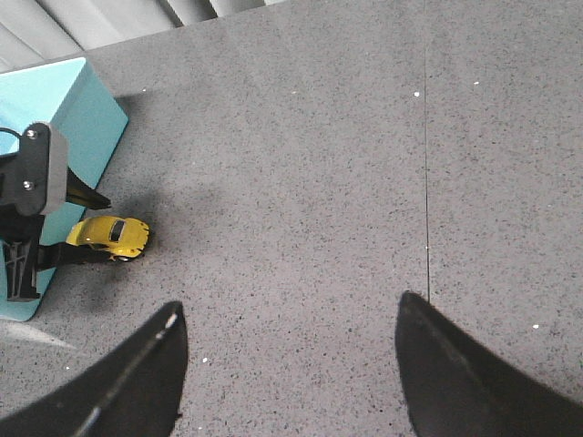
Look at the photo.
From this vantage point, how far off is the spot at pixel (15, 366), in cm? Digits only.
47.3

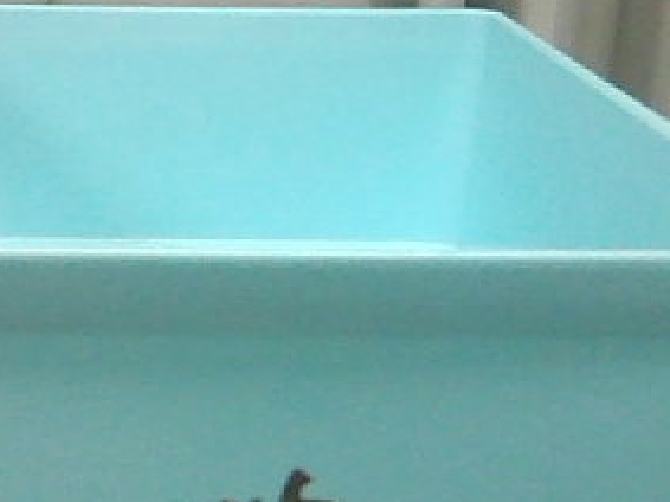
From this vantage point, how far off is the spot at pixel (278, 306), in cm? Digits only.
18.8

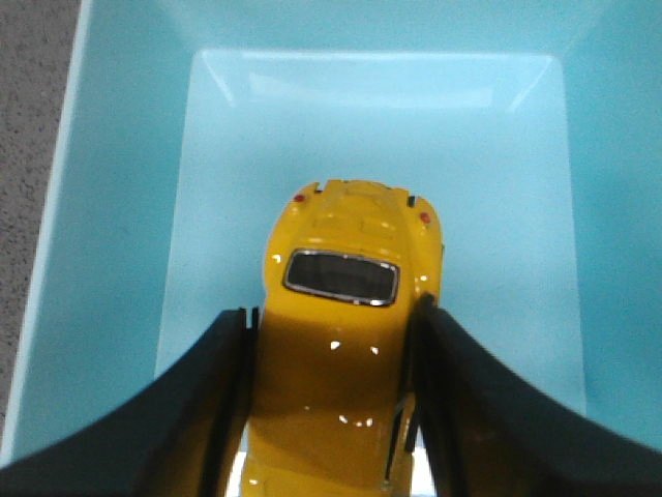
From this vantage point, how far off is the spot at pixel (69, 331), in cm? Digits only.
18.6

